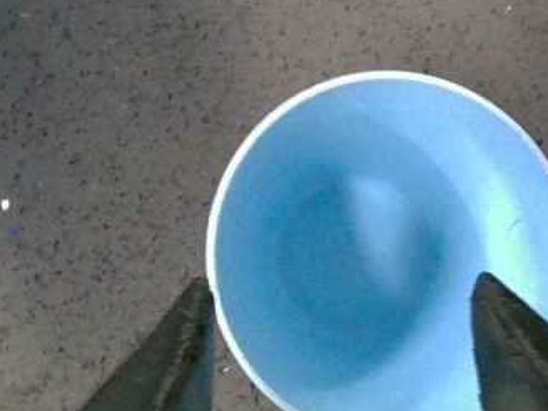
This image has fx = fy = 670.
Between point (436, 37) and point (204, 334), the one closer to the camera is point (204, 334).
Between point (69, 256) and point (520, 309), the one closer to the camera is point (520, 309).
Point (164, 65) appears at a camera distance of 23.8 centimeters.
